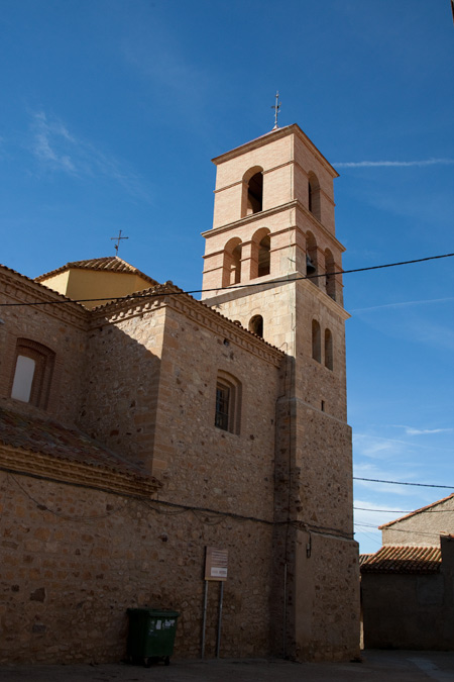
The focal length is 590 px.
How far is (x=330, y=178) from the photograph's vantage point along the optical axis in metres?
22.0

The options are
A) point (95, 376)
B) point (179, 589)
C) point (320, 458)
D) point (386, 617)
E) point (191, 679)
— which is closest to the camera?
point (191, 679)

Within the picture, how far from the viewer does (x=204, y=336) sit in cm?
1374

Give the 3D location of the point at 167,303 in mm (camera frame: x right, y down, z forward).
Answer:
(-1276, -807, 12703)

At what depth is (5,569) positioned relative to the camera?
8.78 metres

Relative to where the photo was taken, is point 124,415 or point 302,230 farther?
point 302,230

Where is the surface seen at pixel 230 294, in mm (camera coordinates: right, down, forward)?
(111, -1453, 18391)

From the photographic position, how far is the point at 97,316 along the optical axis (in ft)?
46.4

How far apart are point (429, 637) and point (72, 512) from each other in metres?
15.7

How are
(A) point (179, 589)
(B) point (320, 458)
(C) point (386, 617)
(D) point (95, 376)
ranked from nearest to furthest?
(A) point (179, 589) → (D) point (95, 376) → (B) point (320, 458) → (C) point (386, 617)

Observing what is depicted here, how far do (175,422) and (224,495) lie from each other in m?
2.21

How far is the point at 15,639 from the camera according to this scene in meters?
8.71

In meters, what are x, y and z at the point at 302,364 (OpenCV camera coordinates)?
(2.10, 0.65, 16.38)

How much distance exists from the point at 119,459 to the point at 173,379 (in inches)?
78.8

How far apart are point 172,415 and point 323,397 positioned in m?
6.24

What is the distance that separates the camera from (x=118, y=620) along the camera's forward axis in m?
10.2

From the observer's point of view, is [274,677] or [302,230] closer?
[274,677]

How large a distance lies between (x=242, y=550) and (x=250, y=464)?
2000 mm

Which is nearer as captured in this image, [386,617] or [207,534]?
[207,534]

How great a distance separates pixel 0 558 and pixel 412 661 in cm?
1259

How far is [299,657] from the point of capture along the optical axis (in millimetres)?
13258

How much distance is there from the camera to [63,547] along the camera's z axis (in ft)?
31.7

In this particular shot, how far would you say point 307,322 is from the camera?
672 inches
